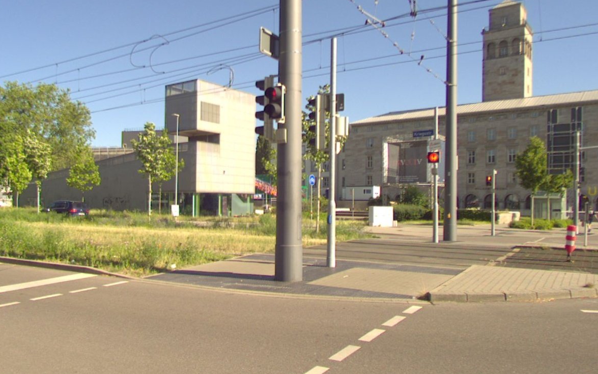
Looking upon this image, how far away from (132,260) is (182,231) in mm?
10936

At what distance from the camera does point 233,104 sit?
2117 inches

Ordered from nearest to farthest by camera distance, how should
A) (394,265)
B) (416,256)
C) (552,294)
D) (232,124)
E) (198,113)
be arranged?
1. (552,294)
2. (394,265)
3. (416,256)
4. (198,113)
5. (232,124)

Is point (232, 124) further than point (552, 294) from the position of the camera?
Yes

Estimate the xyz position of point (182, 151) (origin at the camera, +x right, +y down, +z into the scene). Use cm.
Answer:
(-1161, -351, 4984)

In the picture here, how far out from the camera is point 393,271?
973 cm

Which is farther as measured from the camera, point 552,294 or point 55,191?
point 55,191

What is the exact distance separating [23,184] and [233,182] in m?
25.4

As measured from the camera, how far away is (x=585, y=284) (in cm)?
816

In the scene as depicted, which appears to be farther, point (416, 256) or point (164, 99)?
point (164, 99)

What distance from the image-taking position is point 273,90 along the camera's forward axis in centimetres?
902

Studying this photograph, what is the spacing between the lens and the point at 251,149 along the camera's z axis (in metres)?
56.5

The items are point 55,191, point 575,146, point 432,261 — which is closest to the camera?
point 432,261

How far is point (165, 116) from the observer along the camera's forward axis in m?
51.4

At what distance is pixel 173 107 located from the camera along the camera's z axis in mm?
50681

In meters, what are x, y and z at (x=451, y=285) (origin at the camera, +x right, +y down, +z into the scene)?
(2.21, 1.41, 7.87)

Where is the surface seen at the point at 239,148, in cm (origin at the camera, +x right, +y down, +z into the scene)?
(-645, -409, 5464)

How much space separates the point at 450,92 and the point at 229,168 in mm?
35232

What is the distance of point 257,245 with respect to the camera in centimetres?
1572

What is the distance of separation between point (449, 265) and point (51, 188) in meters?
62.6

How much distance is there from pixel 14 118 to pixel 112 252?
73.7 meters

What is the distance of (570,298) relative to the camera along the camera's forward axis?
7584mm

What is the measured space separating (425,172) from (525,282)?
46.3 meters
